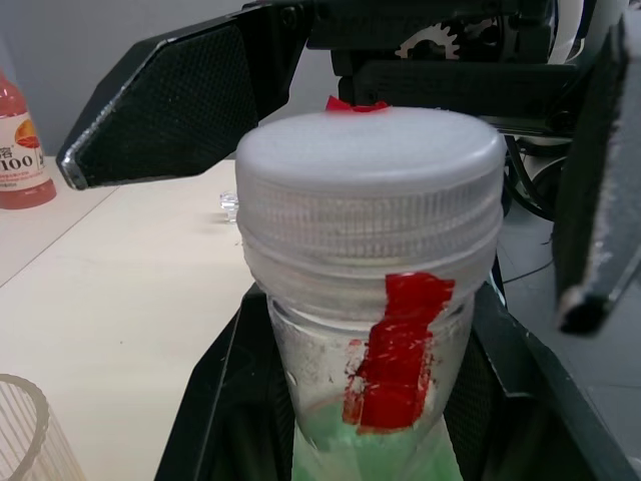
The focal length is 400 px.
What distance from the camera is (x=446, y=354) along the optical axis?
0.190ft

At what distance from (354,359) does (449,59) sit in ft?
0.24

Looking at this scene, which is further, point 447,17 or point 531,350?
point 447,17

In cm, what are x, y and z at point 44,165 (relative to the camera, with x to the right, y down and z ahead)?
(-33.6, -9.1, 47.8)

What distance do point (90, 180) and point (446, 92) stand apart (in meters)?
0.08

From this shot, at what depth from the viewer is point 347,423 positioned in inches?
2.44

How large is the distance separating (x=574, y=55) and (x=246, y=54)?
7.1 cm

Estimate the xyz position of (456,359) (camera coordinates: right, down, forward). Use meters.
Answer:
(0.021, 0.018, 0.060)

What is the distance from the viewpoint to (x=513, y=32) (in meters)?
0.09

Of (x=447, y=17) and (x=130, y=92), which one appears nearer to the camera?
(x=130, y=92)

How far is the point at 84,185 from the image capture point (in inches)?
2.38

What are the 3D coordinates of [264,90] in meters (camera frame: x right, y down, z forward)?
(-0.013, -0.035, 0.091)

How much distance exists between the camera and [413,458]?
0.07m

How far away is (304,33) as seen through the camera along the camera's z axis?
9.7 cm

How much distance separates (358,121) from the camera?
63mm

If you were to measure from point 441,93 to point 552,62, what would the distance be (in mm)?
25

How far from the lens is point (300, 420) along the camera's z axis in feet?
0.22

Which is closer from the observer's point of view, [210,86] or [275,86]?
[210,86]

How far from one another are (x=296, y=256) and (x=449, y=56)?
6.9 cm

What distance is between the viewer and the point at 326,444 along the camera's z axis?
66 mm

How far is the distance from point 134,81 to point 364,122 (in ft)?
0.12
